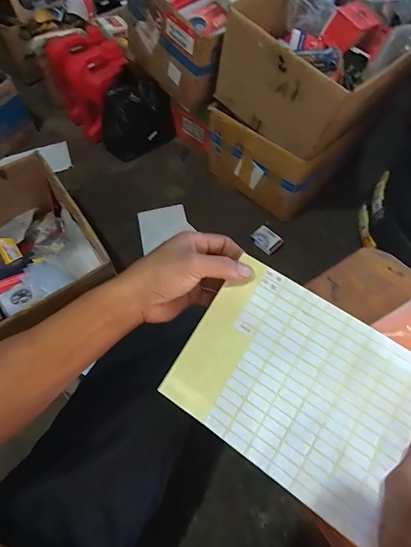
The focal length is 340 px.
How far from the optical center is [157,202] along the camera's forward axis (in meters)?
1.00

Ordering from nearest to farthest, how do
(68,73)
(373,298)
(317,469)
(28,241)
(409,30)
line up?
(317,469)
(373,298)
(409,30)
(28,241)
(68,73)

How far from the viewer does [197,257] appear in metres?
0.32

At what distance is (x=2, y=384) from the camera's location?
31.6 cm

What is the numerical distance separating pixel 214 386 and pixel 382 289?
21.4cm

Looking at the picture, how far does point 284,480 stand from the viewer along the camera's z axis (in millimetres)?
319

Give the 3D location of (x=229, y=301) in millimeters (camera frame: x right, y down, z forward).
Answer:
(23, 25, 347)

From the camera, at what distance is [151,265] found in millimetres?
315

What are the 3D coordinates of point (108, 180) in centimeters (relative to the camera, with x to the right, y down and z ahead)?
(-31.0, -30.2, 103.8)

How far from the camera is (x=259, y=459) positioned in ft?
1.06

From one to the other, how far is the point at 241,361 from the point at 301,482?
10.6cm

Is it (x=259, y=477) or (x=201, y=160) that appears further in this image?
(x=201, y=160)

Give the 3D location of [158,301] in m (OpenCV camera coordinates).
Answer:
(-0.045, 0.025, 0.324)

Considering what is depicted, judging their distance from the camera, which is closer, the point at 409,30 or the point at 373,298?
the point at 373,298

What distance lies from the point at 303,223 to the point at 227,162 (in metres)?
0.29

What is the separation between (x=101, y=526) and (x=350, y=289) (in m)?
0.41

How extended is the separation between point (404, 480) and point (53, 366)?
0.29 metres

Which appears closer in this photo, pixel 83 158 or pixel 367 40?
pixel 367 40

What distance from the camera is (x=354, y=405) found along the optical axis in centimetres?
32.7

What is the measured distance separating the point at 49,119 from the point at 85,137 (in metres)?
0.18

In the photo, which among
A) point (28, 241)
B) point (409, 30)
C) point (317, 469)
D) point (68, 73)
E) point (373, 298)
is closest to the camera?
point (317, 469)

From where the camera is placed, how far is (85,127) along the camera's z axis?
3.688 ft

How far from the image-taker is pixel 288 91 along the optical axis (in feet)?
2.28
